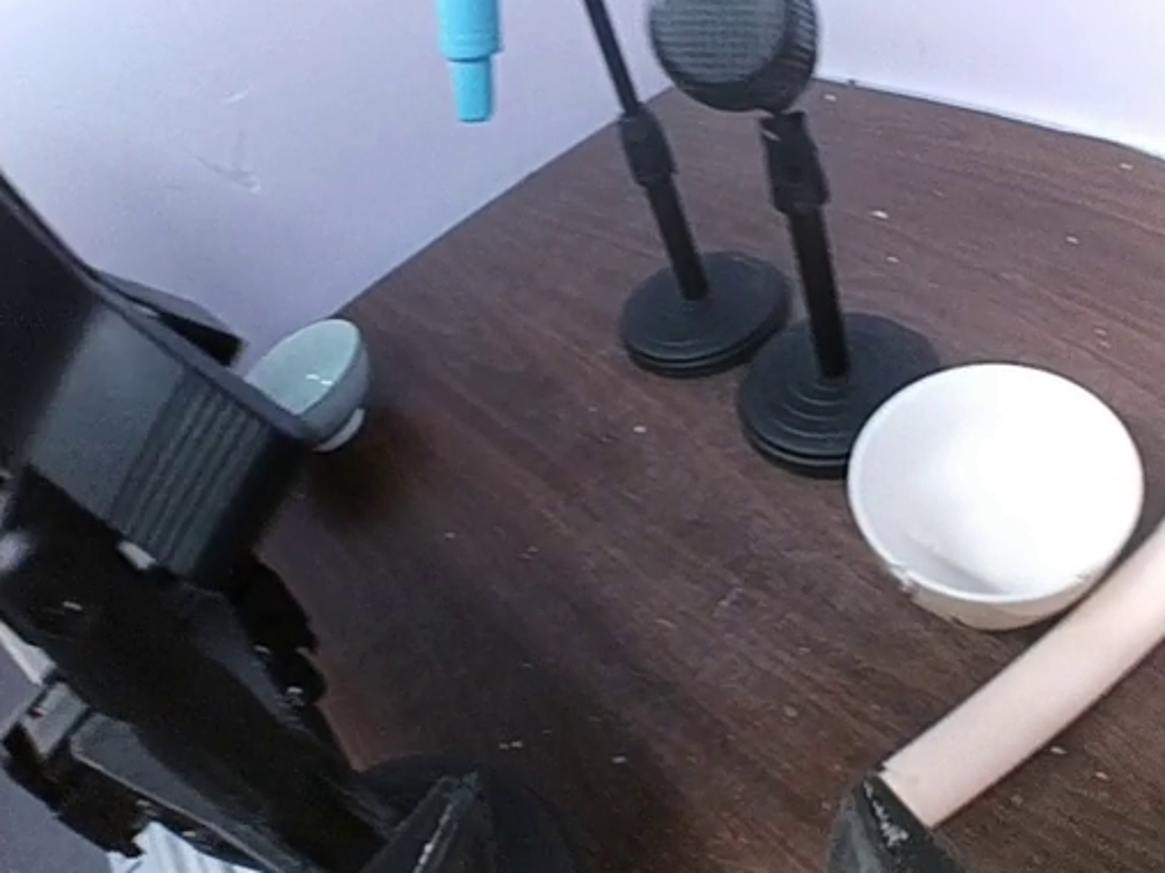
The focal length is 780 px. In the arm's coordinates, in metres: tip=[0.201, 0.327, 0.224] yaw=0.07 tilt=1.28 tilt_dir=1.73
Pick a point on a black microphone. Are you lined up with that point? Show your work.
Black microphone: pixel (734, 17)
Going straight down, the gripper lands: below the image
Offset right in the image ≈ 0.038 m
Offset up in the image ≈ 0.146 m
Image right, in the arm's axes = (cos(yaw), sin(yaw)) = (cos(0.07), sin(0.07)) = (0.998, 0.070)
Image up, in the arm's axes = (-sin(yaw), cos(yaw)) = (-0.070, 0.998)
Move = offset right × image right + offset up × image up = 0.038 × (0.998, 0.070) + 0.146 × (-0.070, 0.998) = (0.028, 0.148) m
New position = tip + move = (0.201, 0.327) + (0.028, 0.148) = (0.229, 0.475) m
Length of the move = √(0.028² + 0.148²) = 0.151 m
Lined up (within 0.02 m)? 0.151 ≥ 0.02, so no
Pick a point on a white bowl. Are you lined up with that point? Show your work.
White bowl: pixel (993, 476)
Going straight down, the gripper lands: below the image
Offset right in the image ≈ 0.103 m
Offset up in the image ≈ 0.187 m
Image right, in the arm's axes = (cos(yaw), sin(yaw)) = (cos(0.07), sin(0.07)) = (0.998, 0.070)
Image up, in the arm's axes = (-sin(yaw), cos(yaw)) = (-0.070, 0.998)
Move = offset right × image right + offset up × image up = 0.103 × (0.998, 0.070) + 0.187 × (-0.070, 0.998) = (0.090, 0.194) m
New position = tip + move = (0.201, 0.327) + (0.090, 0.194) = (0.291, 0.521) m
Length of the move = √(0.090² + 0.194²) = 0.214 m
Lined up (within 0.02 m)? 0.214 ≥ 0.02, so no
